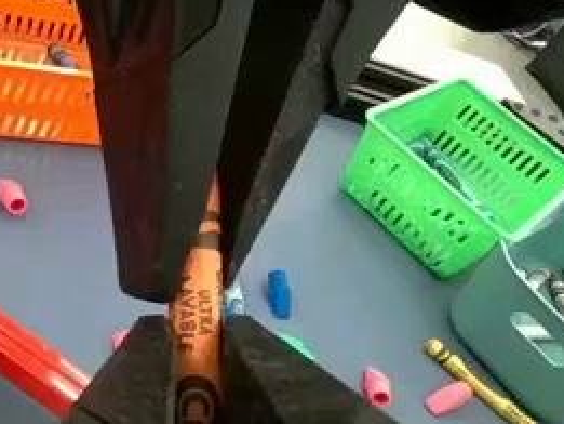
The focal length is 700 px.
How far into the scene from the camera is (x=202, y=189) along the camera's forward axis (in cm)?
10.7

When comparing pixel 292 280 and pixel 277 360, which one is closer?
pixel 277 360

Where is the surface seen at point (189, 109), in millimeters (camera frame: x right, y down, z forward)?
(-14, -15, 103)

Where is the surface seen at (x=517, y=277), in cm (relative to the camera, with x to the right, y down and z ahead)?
(11.7, 3.4, 39.4)

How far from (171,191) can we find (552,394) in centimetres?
34.8

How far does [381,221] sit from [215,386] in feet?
1.24

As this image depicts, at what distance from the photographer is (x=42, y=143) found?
369 millimetres

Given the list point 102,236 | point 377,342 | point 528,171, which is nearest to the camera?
point 102,236

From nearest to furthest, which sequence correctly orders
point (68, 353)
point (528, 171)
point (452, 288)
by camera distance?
point (68, 353)
point (452, 288)
point (528, 171)

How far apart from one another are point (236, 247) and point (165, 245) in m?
0.02

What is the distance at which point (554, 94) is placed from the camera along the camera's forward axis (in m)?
3.36

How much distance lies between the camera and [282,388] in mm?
81

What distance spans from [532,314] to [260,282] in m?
0.14

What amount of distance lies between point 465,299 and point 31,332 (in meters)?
0.26

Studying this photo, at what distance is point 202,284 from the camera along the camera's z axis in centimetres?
10.7

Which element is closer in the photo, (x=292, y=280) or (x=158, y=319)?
(x=158, y=319)

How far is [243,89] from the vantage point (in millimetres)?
120

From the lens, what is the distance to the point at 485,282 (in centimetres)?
41.4

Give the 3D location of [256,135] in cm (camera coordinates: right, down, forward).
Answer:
(-0.5, -1.2, 11.6)

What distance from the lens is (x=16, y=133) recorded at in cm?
35.5

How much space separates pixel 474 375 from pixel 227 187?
0.33 metres

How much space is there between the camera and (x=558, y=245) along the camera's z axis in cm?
52.3

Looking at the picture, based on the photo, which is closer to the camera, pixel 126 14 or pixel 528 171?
pixel 126 14
